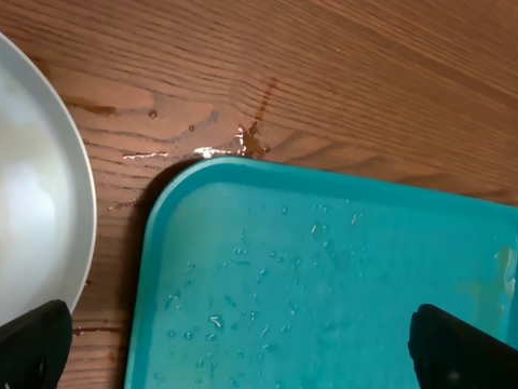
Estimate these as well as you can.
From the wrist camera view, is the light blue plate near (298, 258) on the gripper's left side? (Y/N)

N.

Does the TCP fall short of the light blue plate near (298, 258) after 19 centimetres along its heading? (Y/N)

N.

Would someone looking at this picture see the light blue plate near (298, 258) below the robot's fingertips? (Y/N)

N.

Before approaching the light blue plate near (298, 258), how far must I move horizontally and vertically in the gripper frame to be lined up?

4.0 centimetres to the right / 7.5 centimetres down.

